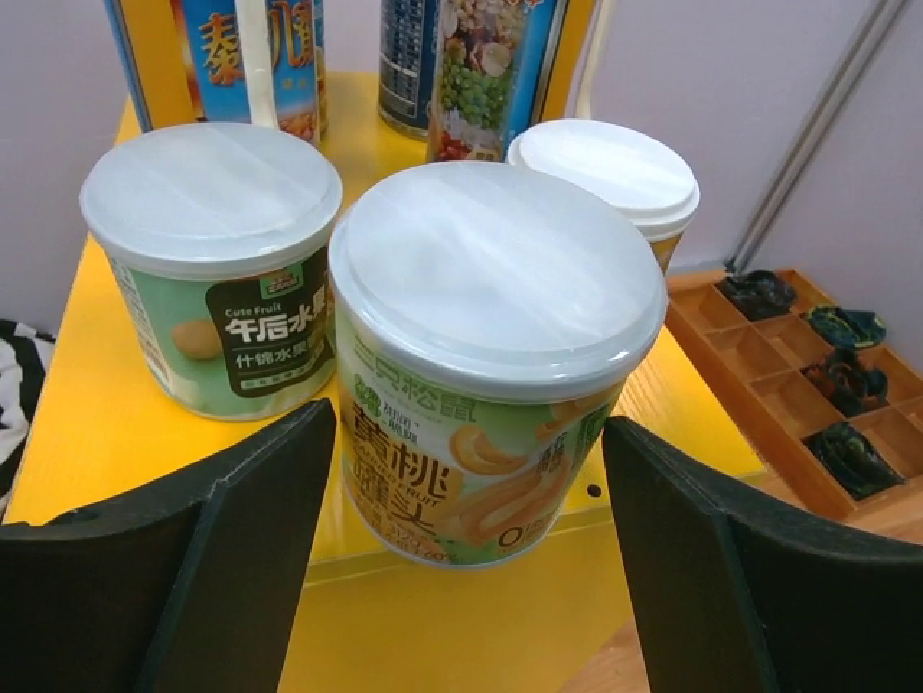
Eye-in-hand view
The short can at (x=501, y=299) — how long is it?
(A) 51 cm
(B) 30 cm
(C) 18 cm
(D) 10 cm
(D)
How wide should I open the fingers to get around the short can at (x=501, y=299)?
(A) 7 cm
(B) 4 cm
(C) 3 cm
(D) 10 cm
(A)
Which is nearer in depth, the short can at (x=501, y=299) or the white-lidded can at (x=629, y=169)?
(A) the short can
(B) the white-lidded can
(A)
